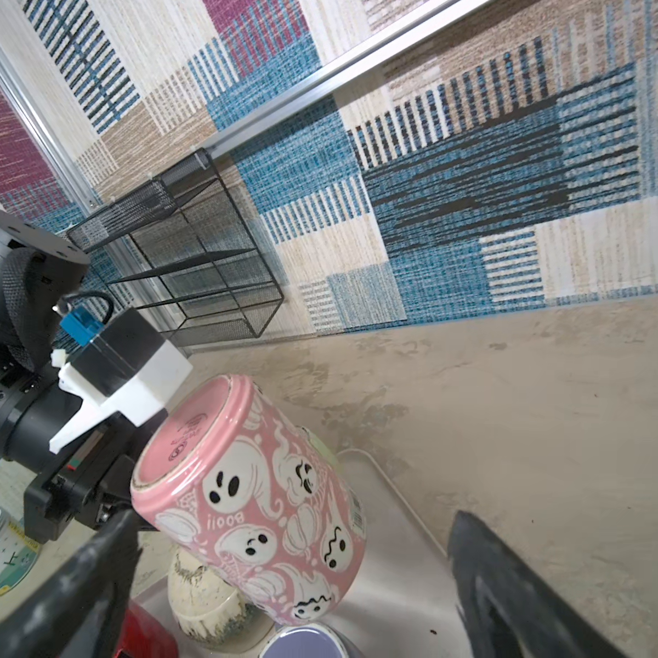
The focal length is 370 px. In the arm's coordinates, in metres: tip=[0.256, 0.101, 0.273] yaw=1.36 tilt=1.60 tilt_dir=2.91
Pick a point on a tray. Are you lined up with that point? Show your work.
Tray: pixel (401, 599)
Spot straight below the gripper: below the picture
Offset right in the picture ≈ -0.018 m
Offset up in the picture ≈ 0.126 m
Picture right, in the arm's axes = (cos(yaw), sin(yaw)) = (cos(1.36), sin(1.36)) = (0.209, 0.978)
Picture up, in the arm's axes = (-sin(yaw), cos(yaw)) = (-0.978, 0.209)
Move = offset right * picture right + offset up * picture up = -0.018 * (0.209, 0.978) + 0.126 * (-0.978, 0.209) = (-0.127, 0.009) m
Goal = tip + move = (0.256, 0.101) + (-0.127, 0.009) = (0.129, 0.110) m
Length of the move = sqrt((-0.127)^2 + 0.009^2) = 0.127 m
Lined up (within 0.02 m)? 0.127 >= 0.02, so no
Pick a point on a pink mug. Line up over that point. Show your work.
Pink mug: pixel (237, 485)
Spot straight below the gripper: below the picture
Offset right in the picture ≈ -0.044 m
Offset up in the picture ≈ 0.063 m
Picture right, in the arm's axes = (cos(yaw), sin(yaw)) = (cos(1.36), sin(1.36)) = (0.209, 0.978)
Picture up, in the arm's axes = (-sin(yaw), cos(yaw)) = (-0.978, 0.209)
Move = offset right * picture right + offset up * picture up = -0.044 * (0.209, 0.978) + 0.063 * (-0.978, 0.209) = (-0.071, -0.030) m
Goal = tip + move = (0.256, 0.101) + (-0.071, -0.030) = (0.185, 0.071) m
Length of the move = sqrt((-0.071)^2 + (-0.030)^2) = 0.077 m
Lined up before moving (within 0.02 m)? 0.077 >= 0.02, so no
